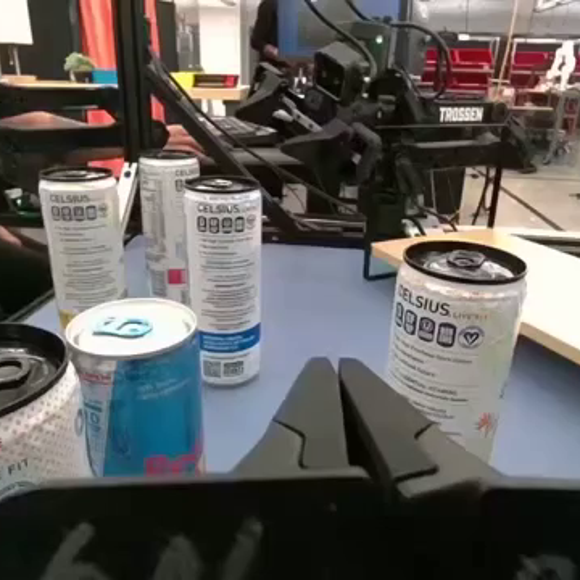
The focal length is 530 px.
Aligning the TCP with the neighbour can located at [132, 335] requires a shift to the left.
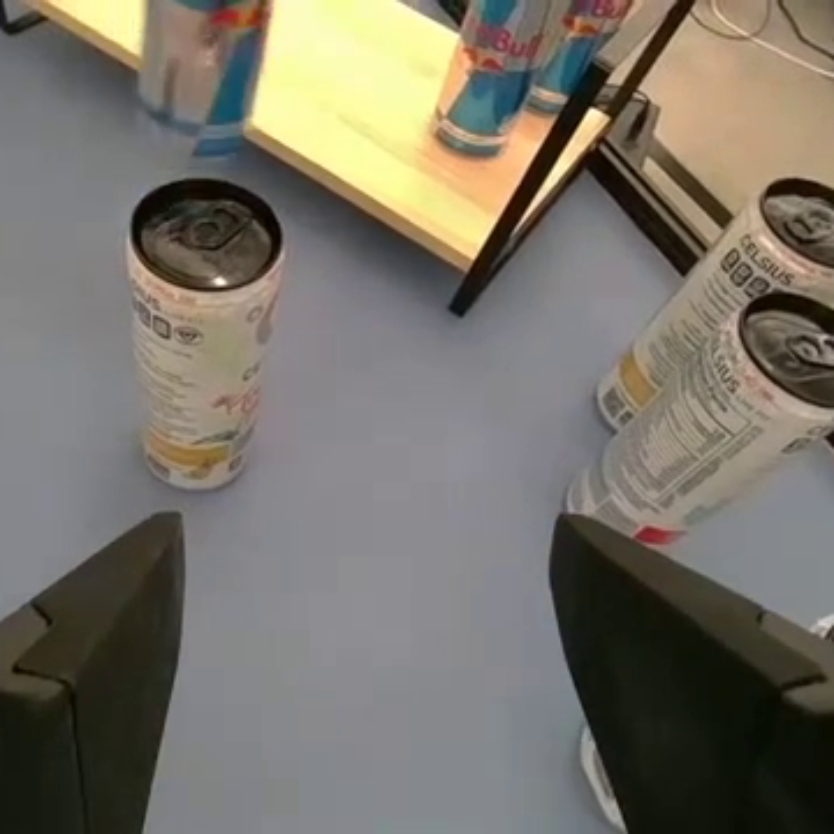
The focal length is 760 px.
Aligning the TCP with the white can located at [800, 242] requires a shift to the right.
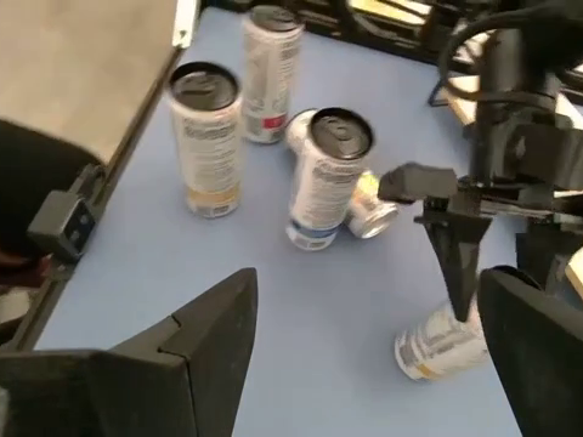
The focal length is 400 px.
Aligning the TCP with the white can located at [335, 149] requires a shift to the left.
